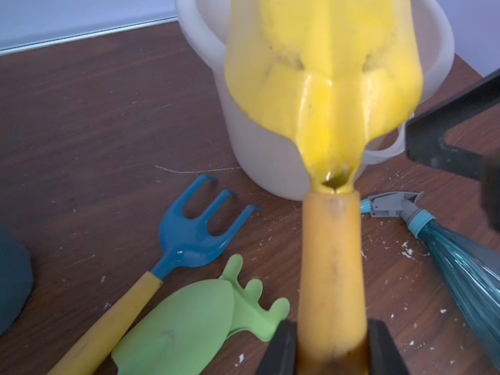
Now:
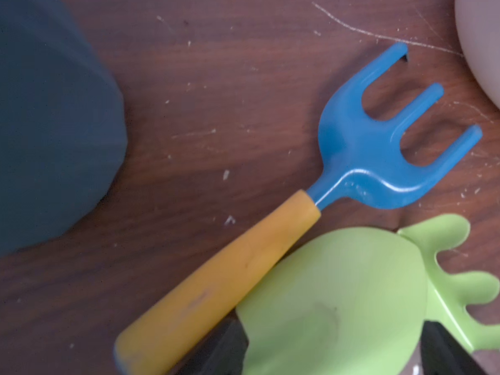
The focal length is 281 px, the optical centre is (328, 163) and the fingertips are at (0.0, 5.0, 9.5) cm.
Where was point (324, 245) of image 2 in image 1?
[170, 298]
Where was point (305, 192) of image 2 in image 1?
[150, 272]
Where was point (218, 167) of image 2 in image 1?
[97, 276]
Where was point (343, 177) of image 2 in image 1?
[174, 256]
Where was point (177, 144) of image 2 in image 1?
[69, 270]
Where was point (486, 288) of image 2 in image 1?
[256, 289]
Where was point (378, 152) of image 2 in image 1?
[194, 236]
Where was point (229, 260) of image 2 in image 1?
[100, 325]
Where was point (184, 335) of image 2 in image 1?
out of view
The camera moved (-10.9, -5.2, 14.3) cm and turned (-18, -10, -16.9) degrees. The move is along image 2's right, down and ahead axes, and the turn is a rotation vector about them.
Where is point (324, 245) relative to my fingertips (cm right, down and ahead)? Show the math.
Same point in image 1: (170, 298)
Lens distortion: small
Without the rotation = (170, 298) rotated by (18, 10, 16.9) degrees = (222, 159)
Parallax in x = 222 − 324 = -102 px
Pixels from centre = 222 − 328 = -106 px
Depth = (focal length × move right − pixels from centre × move ahead) ÷ parallax = (281 × (-10.9) − (-106) × 14.3) ÷ (-102) = (-3062.9 − (-1515.8)) ÷ (-102) = -1547.1 ÷ (-102) = 15.2 cm
Right of the camera ≈ -0.2 cm
Down from the camera ≈ 4.1 cm
From the fingertips = (right, down, depth) − fingertips = (-0.2, 4.1, 15.2) − (0.0, 5.0, 9.5) = (-0.2, -0.9, 5.7) cm
Between the fingers? no
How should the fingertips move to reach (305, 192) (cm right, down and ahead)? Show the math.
Same point in image 1: (150, 272)
Lens distortion: small
Without the rotation = (150, 272) rotated by (18, 10, 16.9) degrees = (209, 133)
Parallax in x = 209 − 305 = -96 px
Pixels from centre = 209 − 328 = -119 px
Depth = (focal length × move right − pixels from centre × move ahead) ÷ parallax = (281 × (-10.9) − (-119) × 14.3) ÷ (-96) = (-3062.9 − (-1701.7)) ÷ (-96) = -1361.2 ÷ (-96) = 14.2 cm
Right of the camera = (x − centre x) × depth ÷ focal length = (305 − 328) × 14.2 ÷ 281 = -1.2 cm
Down from the camera = (y − centre y) × depth ÷ focal length = (192 − 163) × 14.2 ÷ 281 = 1.5 cm
From the fingertips = (right, down, depth) − fingertips = (-1.2, 1.5, 14.2) − (0.0, 5.0, 9.5) = (-1.2, -3.5, 4.7) cm
Between the fingers? no
